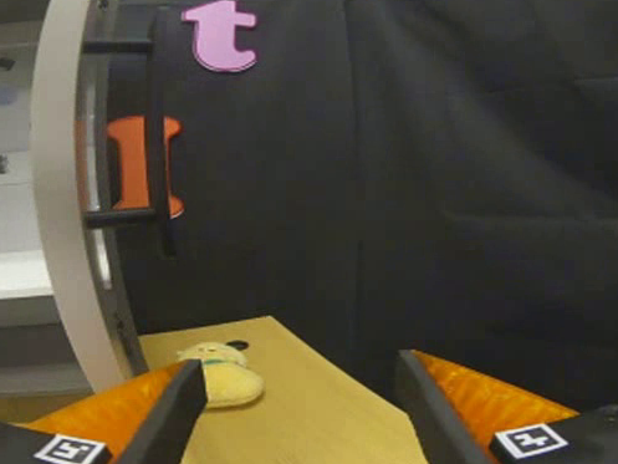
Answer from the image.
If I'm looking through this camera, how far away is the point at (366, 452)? Around 524 mm
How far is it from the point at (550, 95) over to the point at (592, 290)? Around 485 mm
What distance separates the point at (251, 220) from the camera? Around 1033 mm
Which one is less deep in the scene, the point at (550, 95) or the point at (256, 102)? The point at (550, 95)
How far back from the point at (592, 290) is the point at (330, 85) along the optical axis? Around 392 mm
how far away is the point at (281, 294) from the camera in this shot Around 1101 mm
